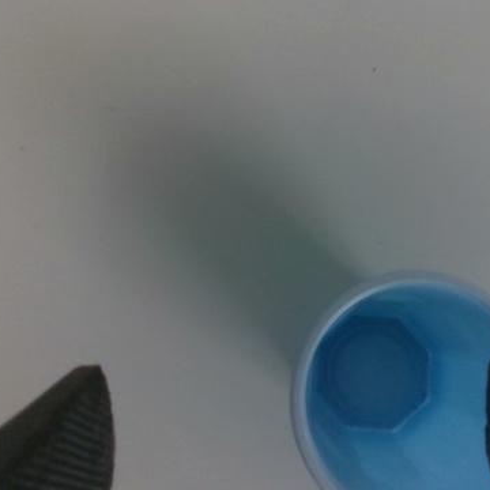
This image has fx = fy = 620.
lateral correction for the cup at x=407, y=381 ... right
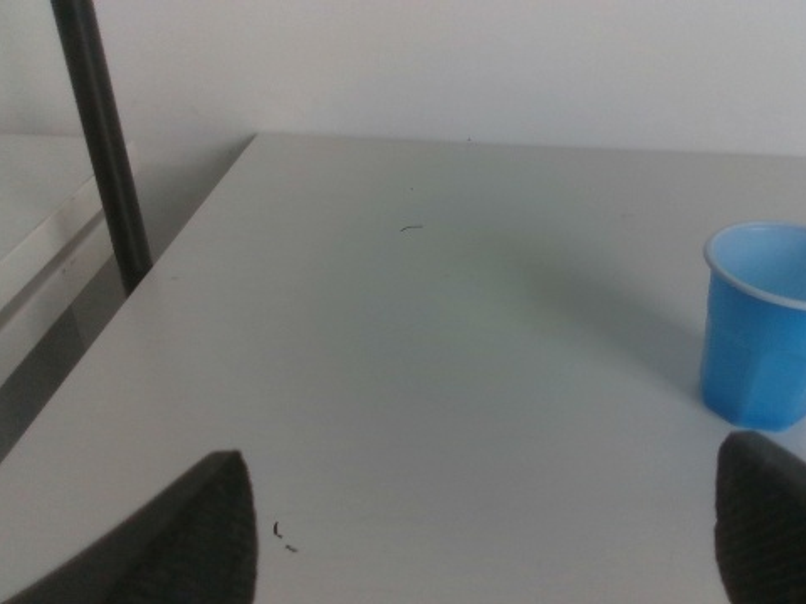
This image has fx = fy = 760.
lateral correction for the cup at x=786, y=328 ... right
